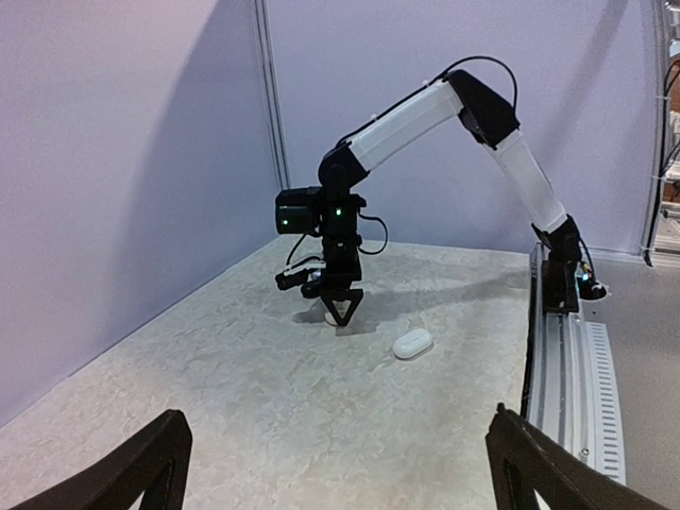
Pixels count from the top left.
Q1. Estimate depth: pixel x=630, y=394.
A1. about 352 mm

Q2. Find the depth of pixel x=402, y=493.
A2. about 314 mm

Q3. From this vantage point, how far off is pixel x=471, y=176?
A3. about 828 mm

